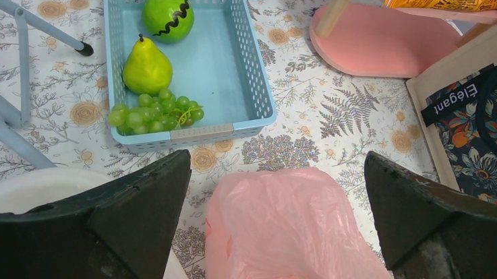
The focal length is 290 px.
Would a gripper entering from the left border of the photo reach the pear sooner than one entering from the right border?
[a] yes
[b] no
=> a
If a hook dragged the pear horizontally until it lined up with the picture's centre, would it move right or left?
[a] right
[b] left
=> a
